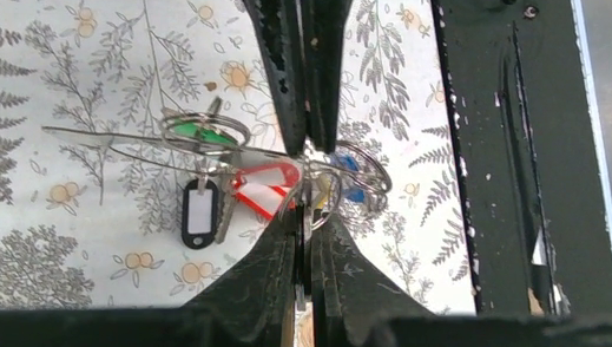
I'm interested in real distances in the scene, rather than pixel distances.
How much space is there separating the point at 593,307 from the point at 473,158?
15.1 centimetres

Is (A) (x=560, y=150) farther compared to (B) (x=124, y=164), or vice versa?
(A) (x=560, y=150)

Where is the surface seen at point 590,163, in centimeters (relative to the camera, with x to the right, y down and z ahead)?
(22.6, -0.8, 39.6)

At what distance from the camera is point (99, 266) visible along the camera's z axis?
0.318 m

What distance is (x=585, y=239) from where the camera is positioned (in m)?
0.390

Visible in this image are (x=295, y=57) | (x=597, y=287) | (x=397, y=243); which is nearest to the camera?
(x=295, y=57)

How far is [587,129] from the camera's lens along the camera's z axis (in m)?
0.397

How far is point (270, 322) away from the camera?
7.1cm

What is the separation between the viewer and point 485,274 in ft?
1.223

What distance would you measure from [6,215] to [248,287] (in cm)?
28.0

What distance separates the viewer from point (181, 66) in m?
0.336

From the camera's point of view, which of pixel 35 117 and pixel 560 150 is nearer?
pixel 35 117

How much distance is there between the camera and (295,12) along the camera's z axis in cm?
9.5

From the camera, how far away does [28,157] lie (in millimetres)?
314

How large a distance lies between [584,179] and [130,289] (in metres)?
0.344

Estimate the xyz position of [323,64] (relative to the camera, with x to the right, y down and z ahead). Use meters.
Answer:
(0.004, -0.022, 0.100)

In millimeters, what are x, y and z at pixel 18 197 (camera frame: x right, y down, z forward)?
(-175, 15, 311)

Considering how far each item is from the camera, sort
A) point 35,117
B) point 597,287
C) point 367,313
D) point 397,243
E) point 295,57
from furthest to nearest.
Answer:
1. point 597,287
2. point 397,243
3. point 35,117
4. point 295,57
5. point 367,313

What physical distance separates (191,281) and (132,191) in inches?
2.70

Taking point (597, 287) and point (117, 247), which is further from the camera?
point (597, 287)

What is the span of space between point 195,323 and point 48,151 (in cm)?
32.0

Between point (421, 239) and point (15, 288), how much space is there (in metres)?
0.264

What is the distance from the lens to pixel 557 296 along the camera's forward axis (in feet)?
1.249
